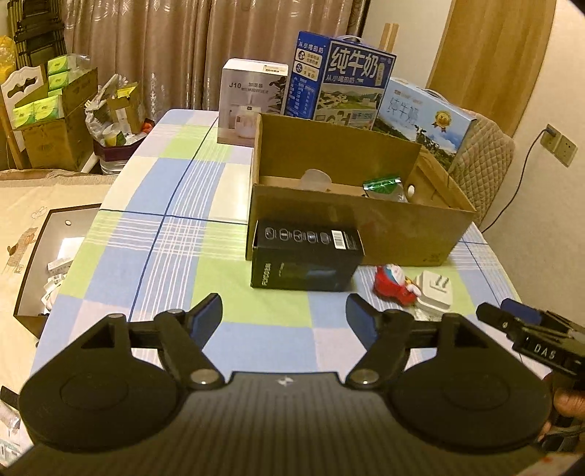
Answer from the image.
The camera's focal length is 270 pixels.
Find which of the padded chair and the white plug adapter lies farther from the camera.
the padded chair
Find which of the white appliance box at <252, 99> and the open cardboard box at <351, 227> lies farther from the camera.
the white appliance box
Find which of the black box at <305, 258> and the green-topped packet lies farther from the camera.
the green-topped packet
how far is it the white plug adapter at <435, 291> to the open cardboard box at <351, 227>
I need it in cm.
roughly 16.4 centimeters
